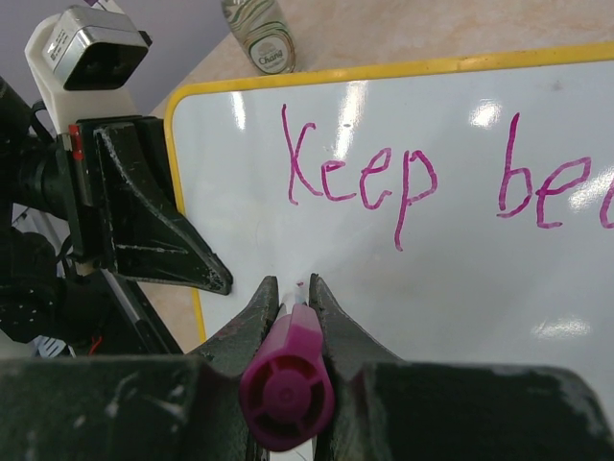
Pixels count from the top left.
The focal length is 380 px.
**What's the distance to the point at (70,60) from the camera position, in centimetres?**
I'd estimate 20.1cm.

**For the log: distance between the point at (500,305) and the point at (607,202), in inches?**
Best guess: 2.3in.

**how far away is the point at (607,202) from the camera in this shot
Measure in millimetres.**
Estimated at 136mm.

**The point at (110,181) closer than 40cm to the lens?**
yes

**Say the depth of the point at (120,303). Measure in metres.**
About 0.445m from the camera.

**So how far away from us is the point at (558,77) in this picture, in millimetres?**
Close to 131mm.

